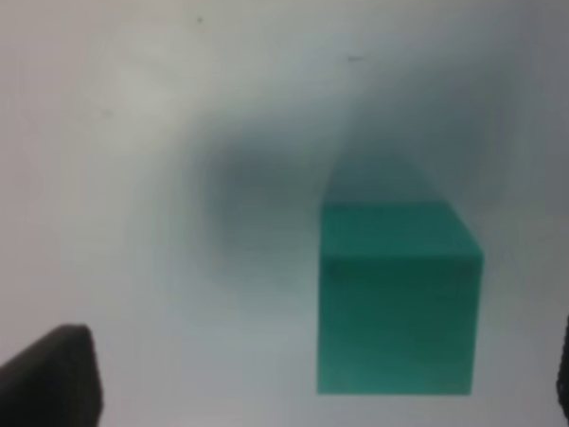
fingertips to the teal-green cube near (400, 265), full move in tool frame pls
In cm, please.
2.0 cm to the right, 0.9 cm up, 1.7 cm forward
